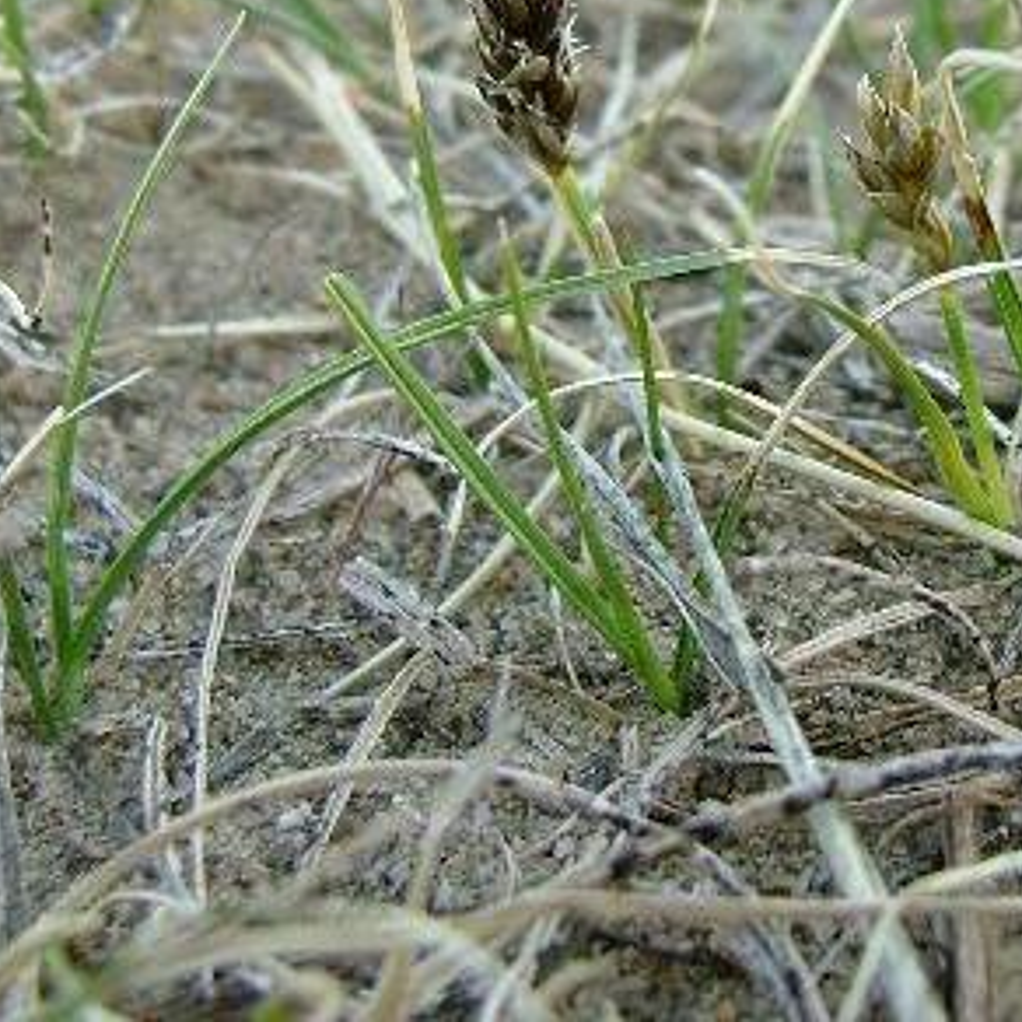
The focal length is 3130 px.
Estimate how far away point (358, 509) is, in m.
0.23
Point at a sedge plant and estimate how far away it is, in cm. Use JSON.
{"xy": [544, 138], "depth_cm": 19.9}
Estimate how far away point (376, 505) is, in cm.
23.0
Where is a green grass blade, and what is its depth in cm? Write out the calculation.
Position in the image: (78, 379)
Edge pixels: (43, 729), (239, 22)
Apparent size = √((239 - 43)² + (729 - 22)²) = 734 px
Physical size ≈ 4.8 cm
Distance = focal length × physical size / apparent size = 3130 × 4.8 / 734 = 20.5 cm
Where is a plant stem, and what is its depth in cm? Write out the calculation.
Position in the image: (978, 414)
Edge pixels: (943, 292), (1006, 526)
Apparent size = √((1006 - 943)² + (526 - 292)²) = 242 px
Physical size ≈ 1.7 cm
Distance = focal length × physical size / apparent size = 3130 × 1.7 / 242 = 22.0 cm
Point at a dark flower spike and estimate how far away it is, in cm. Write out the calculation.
Position in the image: (901, 155)
Edge pixels: (894, 33), (936, 271)
Apparent size = √((936 - 894)² + (271 - 33)²) = 242 px
Physical size ≈ 1.6 cm
Distance = focal length × physical size / apparent size = 3130 × 1.6 / 242 = 20.7 cm
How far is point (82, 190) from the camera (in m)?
0.26
